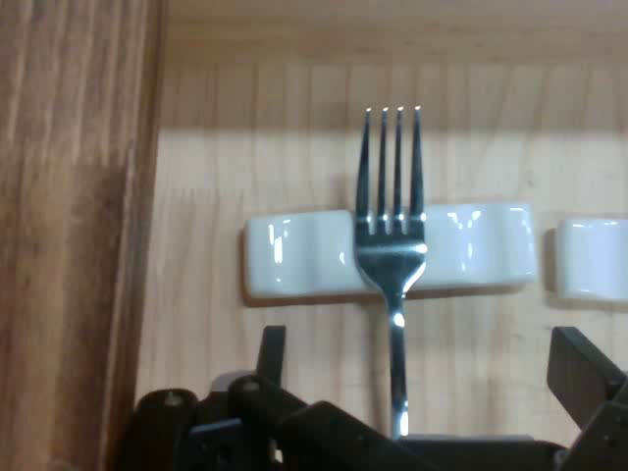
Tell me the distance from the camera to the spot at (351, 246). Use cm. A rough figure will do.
23 centimetres

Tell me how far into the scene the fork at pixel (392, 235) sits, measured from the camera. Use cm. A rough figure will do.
23 centimetres

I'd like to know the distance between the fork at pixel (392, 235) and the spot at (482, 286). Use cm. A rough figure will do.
4 centimetres

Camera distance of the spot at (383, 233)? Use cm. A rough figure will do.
23 centimetres

